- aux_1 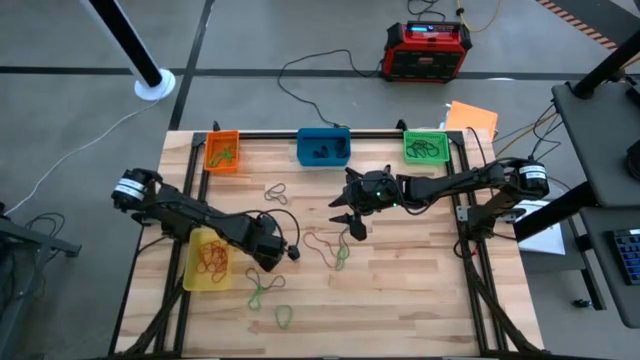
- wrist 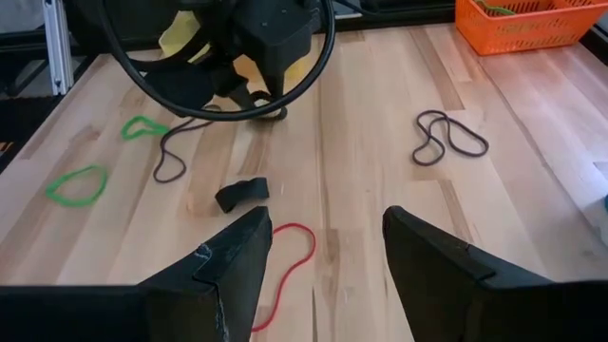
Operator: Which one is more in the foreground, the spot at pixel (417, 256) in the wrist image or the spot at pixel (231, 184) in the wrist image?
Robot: The spot at pixel (417, 256) in the wrist image
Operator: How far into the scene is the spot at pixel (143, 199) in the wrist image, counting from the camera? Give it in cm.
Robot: 31.0 cm
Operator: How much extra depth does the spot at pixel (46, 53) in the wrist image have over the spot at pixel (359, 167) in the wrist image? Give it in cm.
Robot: 20.7 cm
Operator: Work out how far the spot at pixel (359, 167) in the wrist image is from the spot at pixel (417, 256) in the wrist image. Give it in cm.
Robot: 23.0 cm
